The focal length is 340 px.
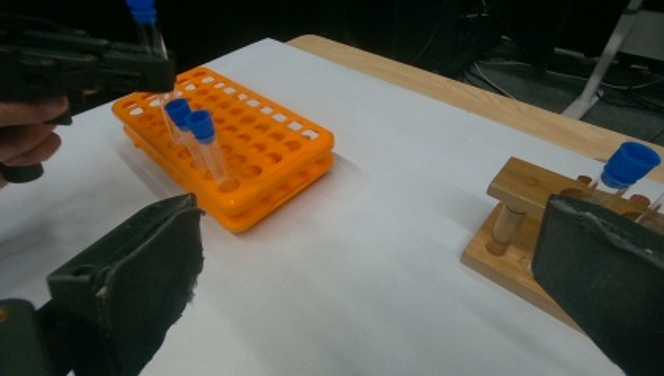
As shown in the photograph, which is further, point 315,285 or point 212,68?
point 212,68

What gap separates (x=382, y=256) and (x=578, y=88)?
1801 mm

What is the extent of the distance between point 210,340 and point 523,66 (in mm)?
2026

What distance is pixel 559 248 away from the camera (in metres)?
0.08

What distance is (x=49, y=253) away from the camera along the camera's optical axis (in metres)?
0.30

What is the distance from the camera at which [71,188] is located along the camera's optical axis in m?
0.36

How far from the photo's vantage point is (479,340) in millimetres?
221

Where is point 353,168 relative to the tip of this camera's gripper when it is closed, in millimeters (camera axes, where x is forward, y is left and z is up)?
(238, -13, 26)

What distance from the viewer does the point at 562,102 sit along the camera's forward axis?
151.5 cm

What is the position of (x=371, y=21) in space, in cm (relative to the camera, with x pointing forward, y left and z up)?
(153.3, -18.3, 75.2)

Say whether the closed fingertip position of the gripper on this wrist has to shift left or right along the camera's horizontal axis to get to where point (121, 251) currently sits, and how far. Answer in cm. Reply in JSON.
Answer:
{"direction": "left", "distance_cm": 4.6}

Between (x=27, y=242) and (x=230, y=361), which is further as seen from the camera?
(x=27, y=242)

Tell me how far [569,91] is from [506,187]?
1.76 metres

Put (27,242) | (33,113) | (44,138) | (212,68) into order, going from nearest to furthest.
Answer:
(33,113) → (44,138) → (27,242) → (212,68)

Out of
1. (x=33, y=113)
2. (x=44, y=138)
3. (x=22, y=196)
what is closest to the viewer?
(x=33, y=113)

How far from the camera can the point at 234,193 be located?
265mm

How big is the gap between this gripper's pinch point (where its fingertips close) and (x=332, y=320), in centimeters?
15.3

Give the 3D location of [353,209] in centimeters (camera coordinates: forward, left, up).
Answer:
(31.1, -2.0, -2.0)

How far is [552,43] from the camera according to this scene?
1.39 meters

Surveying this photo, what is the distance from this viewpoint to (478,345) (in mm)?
219

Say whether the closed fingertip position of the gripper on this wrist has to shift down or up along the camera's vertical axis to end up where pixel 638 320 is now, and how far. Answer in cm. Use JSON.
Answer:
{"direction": "down", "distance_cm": 1.8}

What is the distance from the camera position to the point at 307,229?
0.976ft

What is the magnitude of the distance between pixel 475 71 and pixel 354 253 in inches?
70.60

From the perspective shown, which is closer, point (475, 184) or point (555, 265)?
point (555, 265)

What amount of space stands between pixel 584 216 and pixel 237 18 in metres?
1.42

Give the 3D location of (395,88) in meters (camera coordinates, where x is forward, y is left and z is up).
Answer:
(0.463, -0.087, 0.135)

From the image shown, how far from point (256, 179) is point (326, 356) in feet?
0.46
